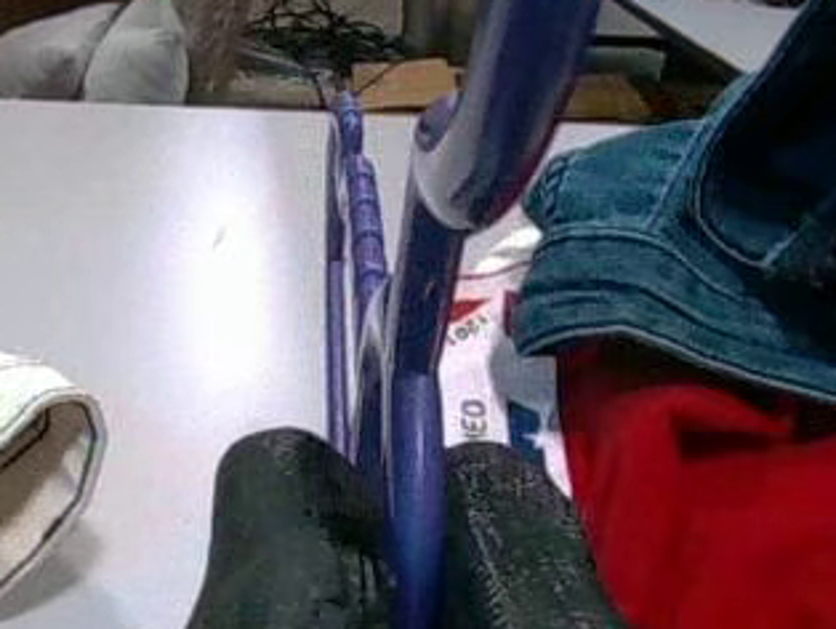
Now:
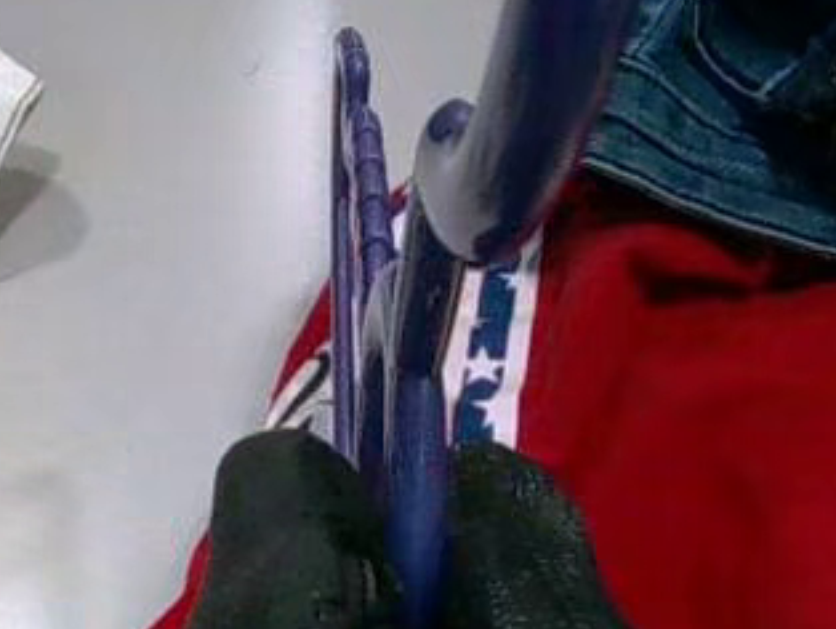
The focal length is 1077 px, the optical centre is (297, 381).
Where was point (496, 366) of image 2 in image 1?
hidden
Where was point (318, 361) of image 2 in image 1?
hidden
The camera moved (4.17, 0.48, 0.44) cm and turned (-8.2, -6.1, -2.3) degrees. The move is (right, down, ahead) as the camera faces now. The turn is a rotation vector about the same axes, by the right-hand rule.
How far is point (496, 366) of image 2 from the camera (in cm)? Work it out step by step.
In image 1: hidden, so can't triangulate
Depth ≈ 25.7 cm
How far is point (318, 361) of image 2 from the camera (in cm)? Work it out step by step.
In image 1: hidden, so can't triangulate
Depth ≈ 29.5 cm
